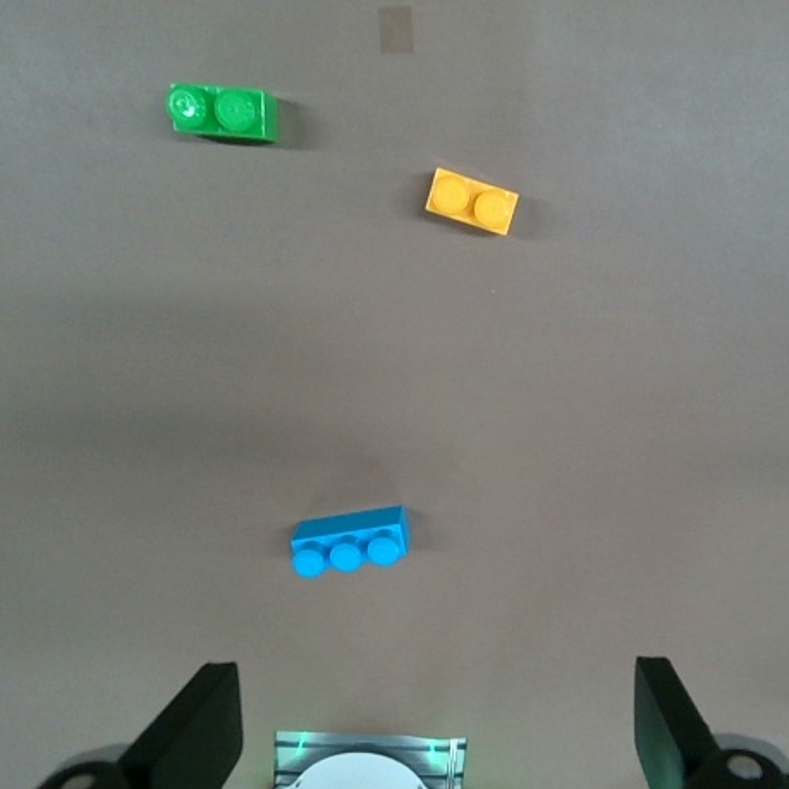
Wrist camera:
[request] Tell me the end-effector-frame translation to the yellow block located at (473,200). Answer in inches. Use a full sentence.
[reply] Using the gripper's own axes, the move from the fingertips to the yellow block located at (473,200) is 0.1 in right, 7.6 in up and 13.4 in forward.
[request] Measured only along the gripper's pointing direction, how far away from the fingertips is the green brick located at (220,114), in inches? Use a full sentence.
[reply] The forward offset of the green brick located at (220,114) from the gripper's fingertips along the approach axis is 11.9 in.
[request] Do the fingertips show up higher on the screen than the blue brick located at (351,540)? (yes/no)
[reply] No.
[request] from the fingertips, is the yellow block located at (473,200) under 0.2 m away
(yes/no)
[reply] no
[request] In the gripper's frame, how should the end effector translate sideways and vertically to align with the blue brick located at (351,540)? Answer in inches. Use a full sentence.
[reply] The alignment correction needed for the blue brick located at (351,540) in the gripper's own frame is 4.1 in left and 3.0 in down.
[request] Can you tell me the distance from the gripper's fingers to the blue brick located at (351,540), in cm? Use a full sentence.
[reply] The distance separating the blue brick located at (351,540) from the fingertips is 42.1 cm.
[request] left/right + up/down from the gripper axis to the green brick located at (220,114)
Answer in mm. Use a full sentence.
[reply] The alignment correction needed for the green brick located at (220,114) in the gripper's frame is 167 mm left and 242 mm up.
